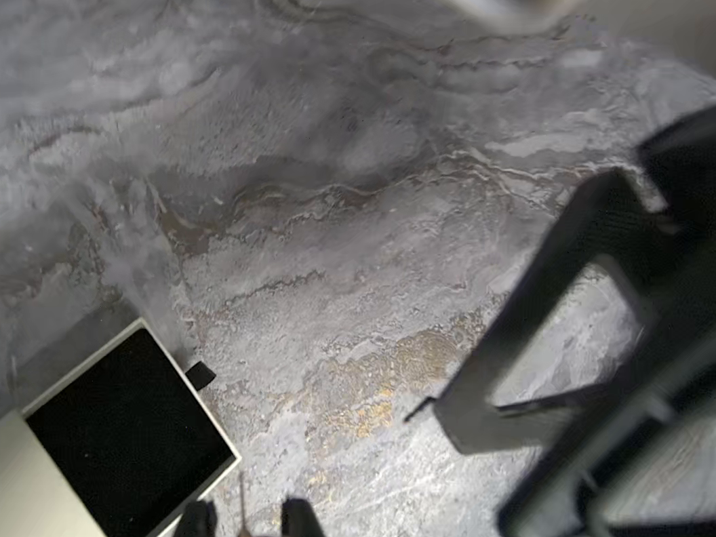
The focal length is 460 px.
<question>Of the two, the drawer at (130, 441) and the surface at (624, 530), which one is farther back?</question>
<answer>The drawer at (130, 441) is the more distant one.</answer>
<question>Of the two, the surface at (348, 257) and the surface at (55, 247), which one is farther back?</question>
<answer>The surface at (348, 257) is the more distant one.</answer>
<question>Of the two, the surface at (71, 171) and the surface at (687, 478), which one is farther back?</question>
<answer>The surface at (687, 478) is the more distant one.</answer>
